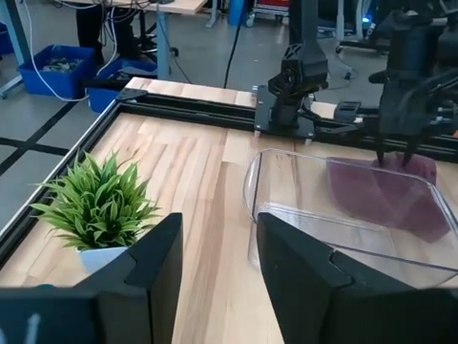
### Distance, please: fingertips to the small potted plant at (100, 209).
Around 0.238 m.

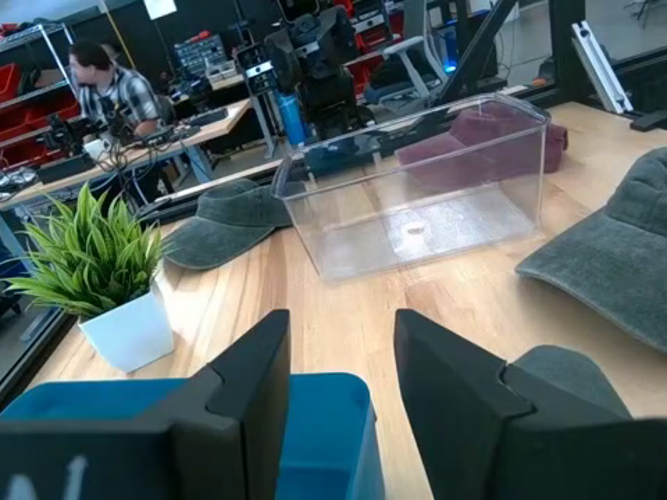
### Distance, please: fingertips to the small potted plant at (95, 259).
Around 0.321 m.

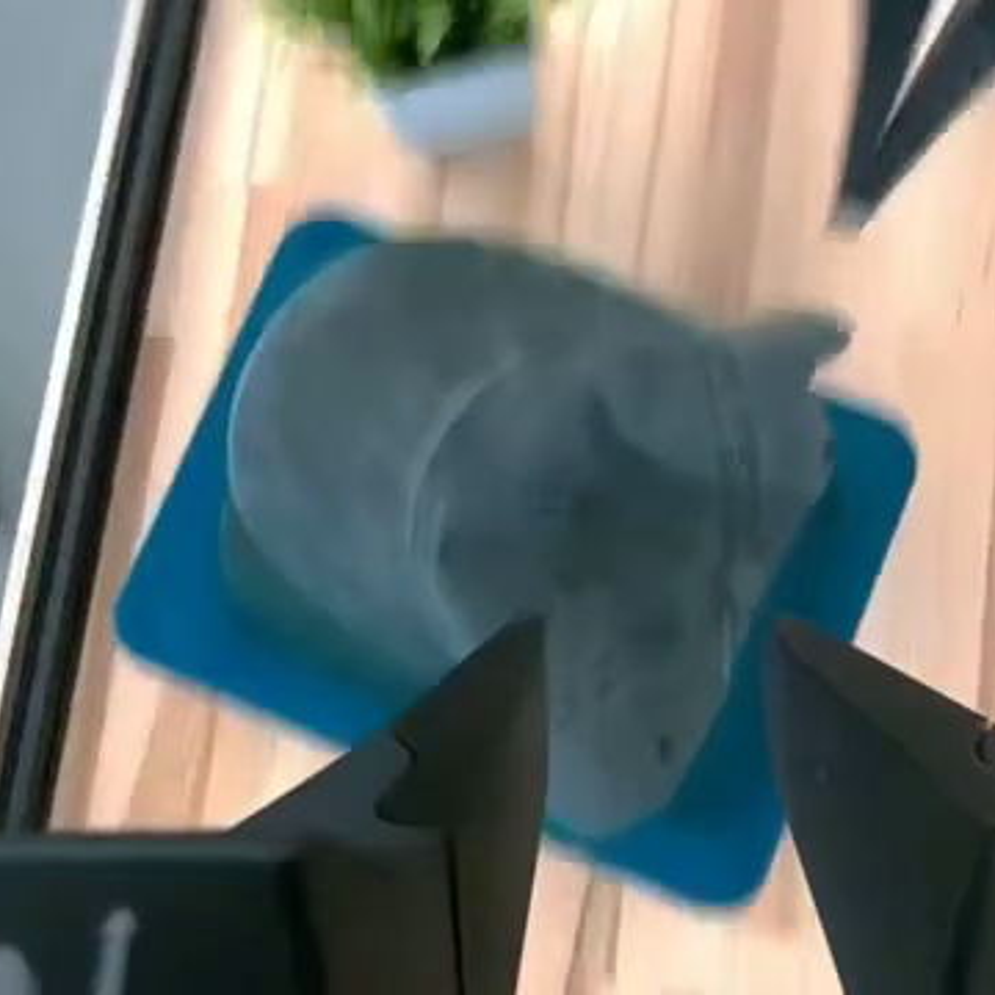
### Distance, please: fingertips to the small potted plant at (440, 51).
Around 0.298 m.

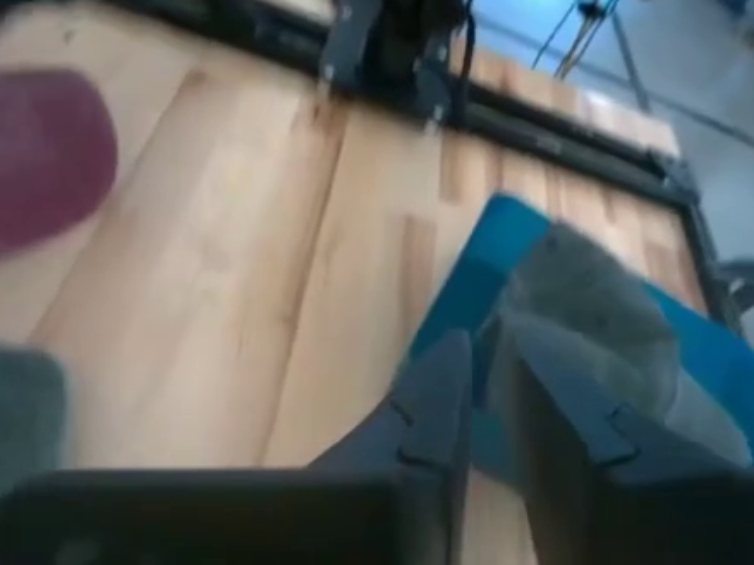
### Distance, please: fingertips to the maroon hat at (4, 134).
Around 0.335 m.

